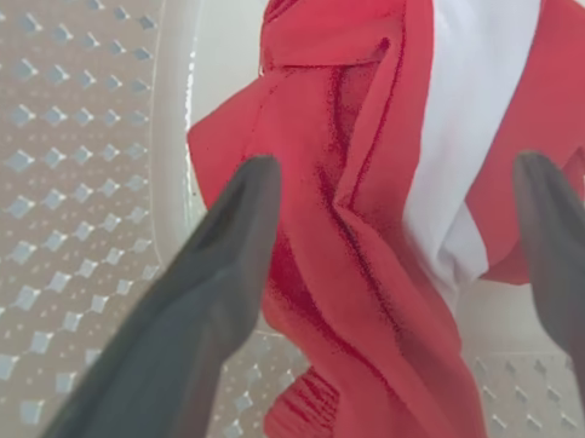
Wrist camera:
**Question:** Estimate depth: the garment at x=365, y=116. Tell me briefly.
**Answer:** Somewhere near 169 mm.

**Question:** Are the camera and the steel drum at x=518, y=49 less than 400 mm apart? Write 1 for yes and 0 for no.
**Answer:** I can't tell, because I don't see any steel drum.

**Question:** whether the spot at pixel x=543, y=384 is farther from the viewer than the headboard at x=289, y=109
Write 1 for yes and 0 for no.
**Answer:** There isn't a headboard in this view.

